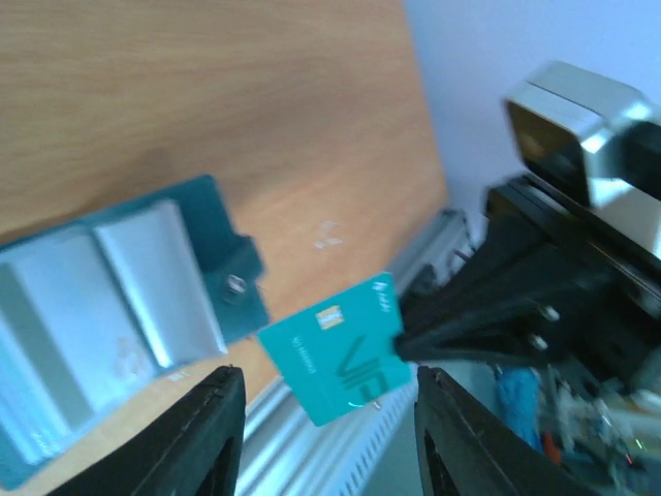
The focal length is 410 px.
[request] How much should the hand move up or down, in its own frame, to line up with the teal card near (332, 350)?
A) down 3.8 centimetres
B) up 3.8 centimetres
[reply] A) down 3.8 centimetres
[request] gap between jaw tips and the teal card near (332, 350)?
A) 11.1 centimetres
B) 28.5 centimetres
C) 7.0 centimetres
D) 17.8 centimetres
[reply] C) 7.0 centimetres
